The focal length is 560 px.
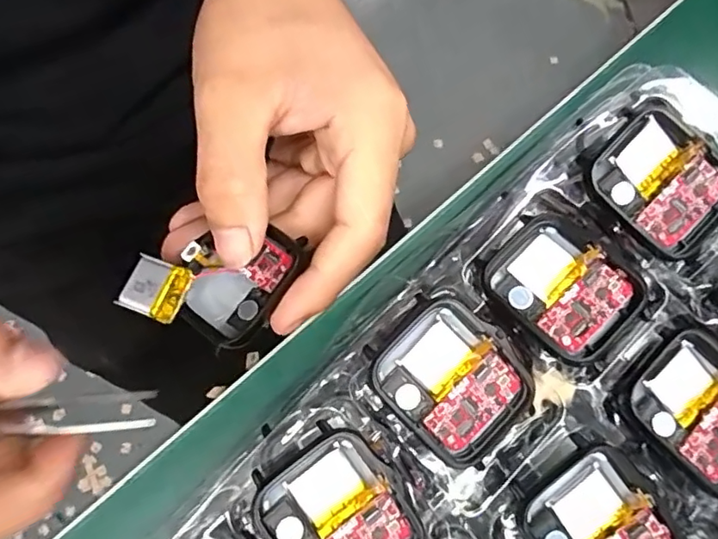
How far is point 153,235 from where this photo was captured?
1.435ft

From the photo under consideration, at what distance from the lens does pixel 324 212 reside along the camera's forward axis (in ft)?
0.663

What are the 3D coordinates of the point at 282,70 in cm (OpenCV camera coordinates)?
(-2.5, -6.5, 18.3)

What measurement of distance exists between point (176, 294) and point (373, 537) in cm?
9.9

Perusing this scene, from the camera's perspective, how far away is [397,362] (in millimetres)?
167

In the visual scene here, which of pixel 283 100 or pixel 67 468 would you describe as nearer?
pixel 67 468

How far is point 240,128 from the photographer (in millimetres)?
181

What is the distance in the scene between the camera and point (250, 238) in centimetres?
18.7

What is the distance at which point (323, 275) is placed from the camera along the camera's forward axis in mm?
184

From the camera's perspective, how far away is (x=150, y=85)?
347mm

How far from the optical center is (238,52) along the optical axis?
0.602 ft

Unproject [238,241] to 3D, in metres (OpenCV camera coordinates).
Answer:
(-0.040, -0.009, 0.187)

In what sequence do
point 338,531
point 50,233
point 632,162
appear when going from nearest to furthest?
point 338,531 < point 632,162 < point 50,233

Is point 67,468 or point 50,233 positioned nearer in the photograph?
point 67,468

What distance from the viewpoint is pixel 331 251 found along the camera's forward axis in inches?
7.23

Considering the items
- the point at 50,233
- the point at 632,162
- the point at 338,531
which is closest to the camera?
the point at 338,531

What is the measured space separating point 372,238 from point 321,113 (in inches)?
1.74

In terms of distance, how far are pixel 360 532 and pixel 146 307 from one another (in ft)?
0.325

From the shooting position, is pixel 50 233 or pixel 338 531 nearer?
pixel 338 531

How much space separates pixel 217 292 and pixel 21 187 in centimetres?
28.0

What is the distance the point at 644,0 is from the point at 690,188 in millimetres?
1086

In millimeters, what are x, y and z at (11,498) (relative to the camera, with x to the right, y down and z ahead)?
(-92, 61, 148)

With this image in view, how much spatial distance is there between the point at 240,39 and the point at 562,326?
139 mm
